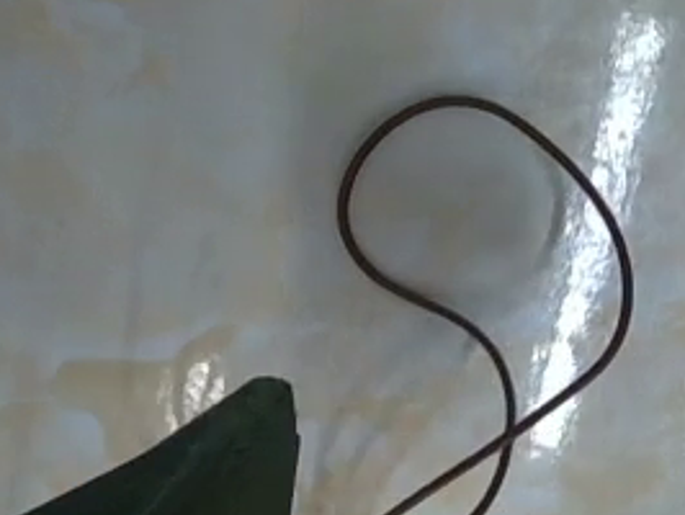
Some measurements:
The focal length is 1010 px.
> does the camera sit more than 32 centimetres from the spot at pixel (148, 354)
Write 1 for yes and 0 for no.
0
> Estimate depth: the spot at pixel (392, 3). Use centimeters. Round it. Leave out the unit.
16
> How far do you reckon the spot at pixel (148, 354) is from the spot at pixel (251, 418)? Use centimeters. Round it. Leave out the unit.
6
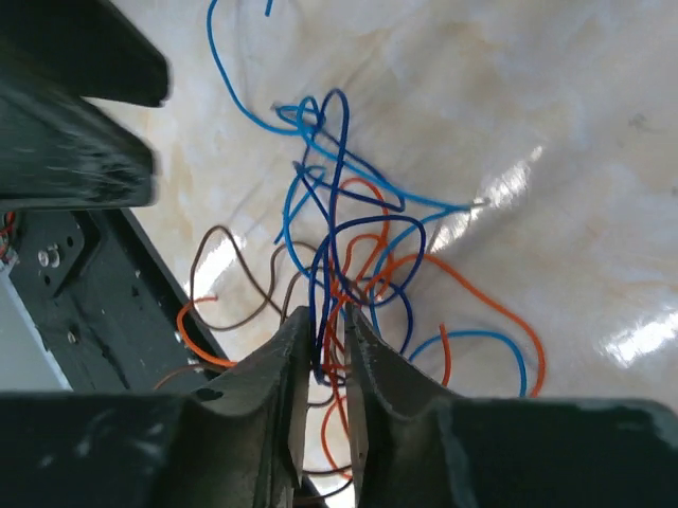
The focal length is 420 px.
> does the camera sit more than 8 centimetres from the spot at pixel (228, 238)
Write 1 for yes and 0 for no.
1
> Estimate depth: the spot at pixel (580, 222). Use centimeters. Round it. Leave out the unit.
13
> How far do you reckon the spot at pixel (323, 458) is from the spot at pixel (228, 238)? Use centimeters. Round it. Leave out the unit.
12
